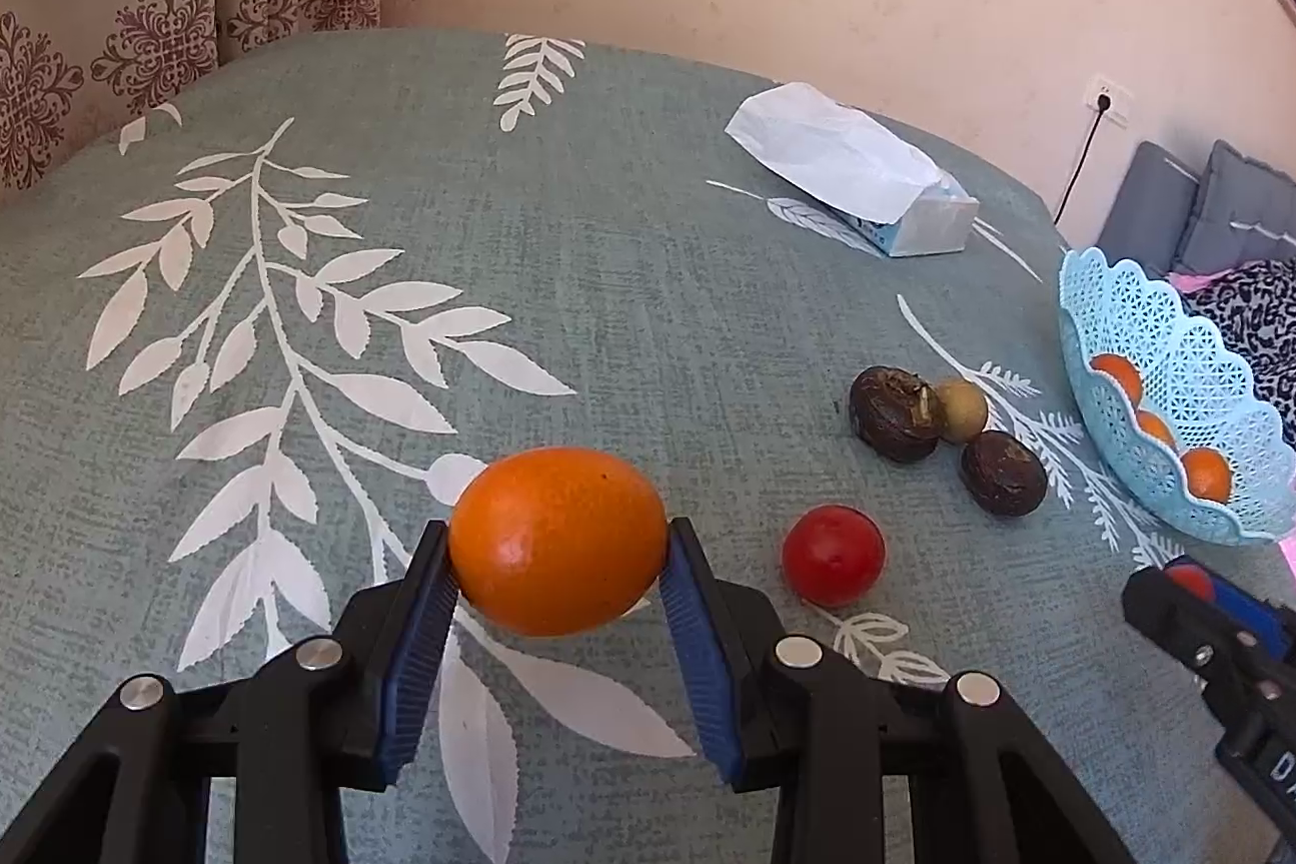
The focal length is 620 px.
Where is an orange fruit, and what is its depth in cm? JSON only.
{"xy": [555, 538], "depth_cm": 9.9}
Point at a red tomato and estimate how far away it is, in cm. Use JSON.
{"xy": [834, 551], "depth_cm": 14.9}
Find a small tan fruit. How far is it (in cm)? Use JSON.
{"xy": [962, 397], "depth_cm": 20.4}
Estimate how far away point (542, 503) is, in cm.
10.2
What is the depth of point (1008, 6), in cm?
82.5
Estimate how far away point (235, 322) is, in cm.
20.7
